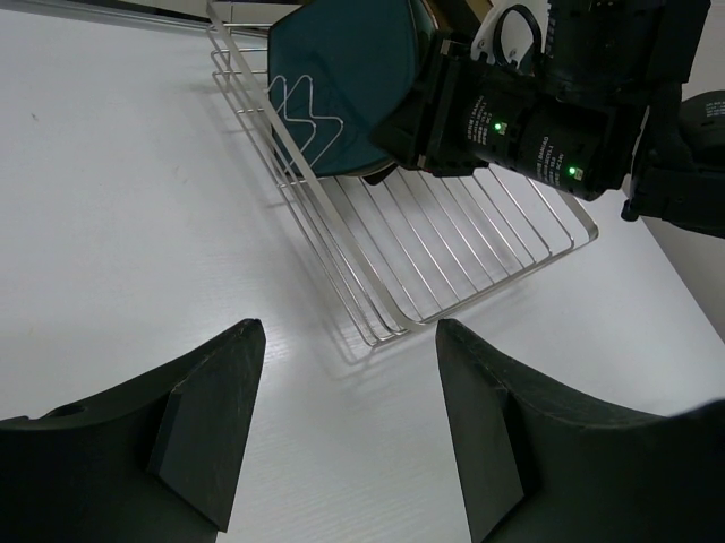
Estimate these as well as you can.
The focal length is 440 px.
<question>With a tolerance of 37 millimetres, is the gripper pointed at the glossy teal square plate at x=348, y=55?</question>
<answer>No.</answer>
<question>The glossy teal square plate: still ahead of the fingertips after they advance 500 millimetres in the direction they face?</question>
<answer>No.</answer>
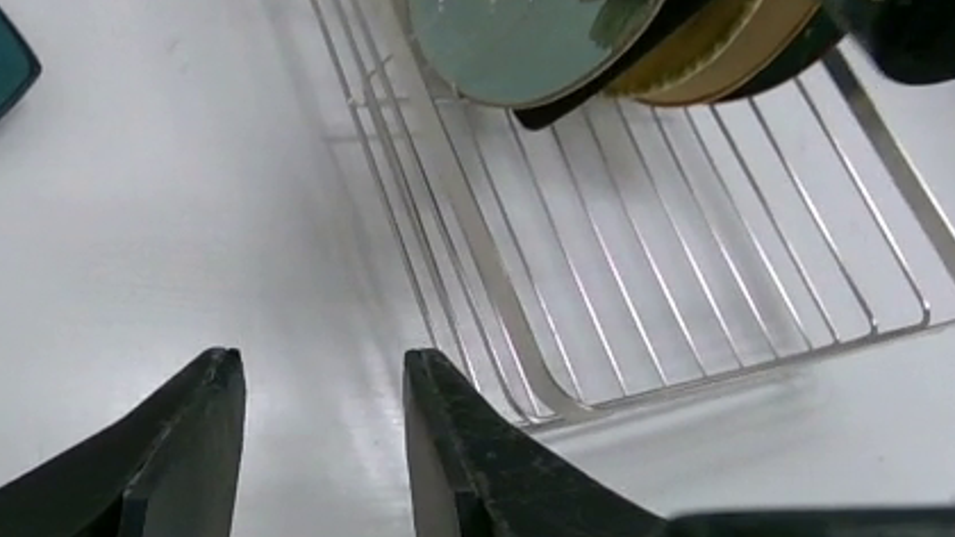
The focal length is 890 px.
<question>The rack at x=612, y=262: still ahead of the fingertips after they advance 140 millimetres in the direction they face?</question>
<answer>Yes.</answer>
